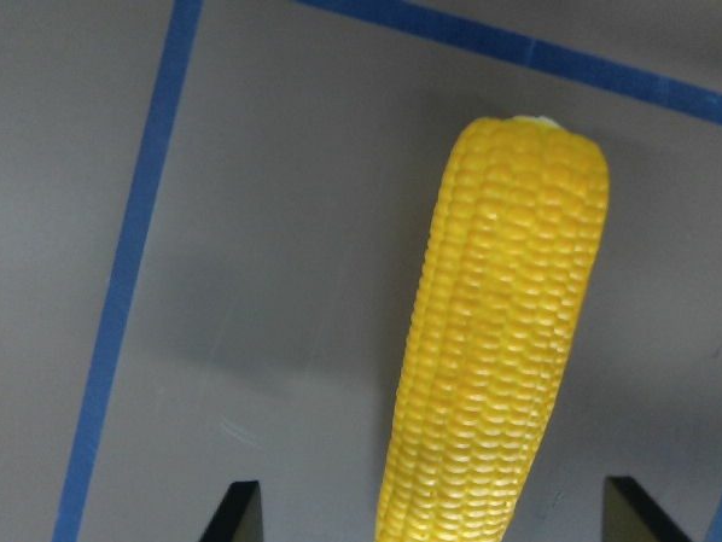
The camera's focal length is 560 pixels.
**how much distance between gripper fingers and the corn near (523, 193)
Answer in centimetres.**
About 8.8 cm.

